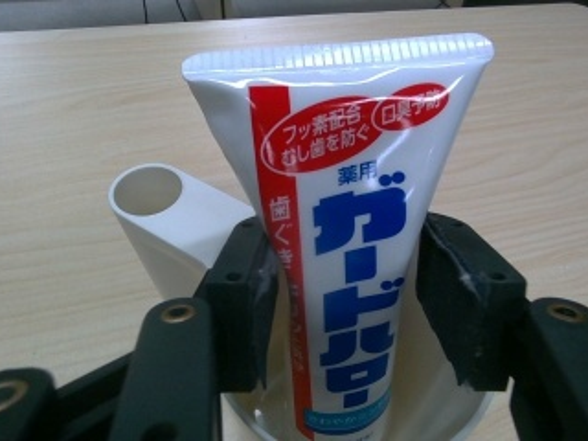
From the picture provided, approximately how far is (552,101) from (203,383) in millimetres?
390

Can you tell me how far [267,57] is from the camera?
7.5 centimetres

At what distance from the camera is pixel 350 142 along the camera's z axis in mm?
80

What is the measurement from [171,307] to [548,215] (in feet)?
0.873

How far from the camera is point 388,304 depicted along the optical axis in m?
0.085

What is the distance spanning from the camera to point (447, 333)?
0.081 m

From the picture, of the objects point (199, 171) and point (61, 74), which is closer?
point (199, 171)

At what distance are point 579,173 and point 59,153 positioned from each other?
36.2cm

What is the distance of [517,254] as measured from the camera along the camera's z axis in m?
0.236

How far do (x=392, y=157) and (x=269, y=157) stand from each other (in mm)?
25

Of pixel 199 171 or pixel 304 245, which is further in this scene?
pixel 199 171

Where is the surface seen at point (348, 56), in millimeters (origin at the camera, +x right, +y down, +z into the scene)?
(10, -30, 72)

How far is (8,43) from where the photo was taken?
0.328 m

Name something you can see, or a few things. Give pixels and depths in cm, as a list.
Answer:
- cup [162, 215]: 11.3 cm

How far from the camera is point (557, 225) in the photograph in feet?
0.828

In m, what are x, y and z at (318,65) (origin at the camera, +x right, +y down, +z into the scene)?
(0.005, -0.031, 0.078)

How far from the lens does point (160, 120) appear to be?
0.936 feet

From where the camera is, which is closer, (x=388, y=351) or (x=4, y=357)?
(x=388, y=351)
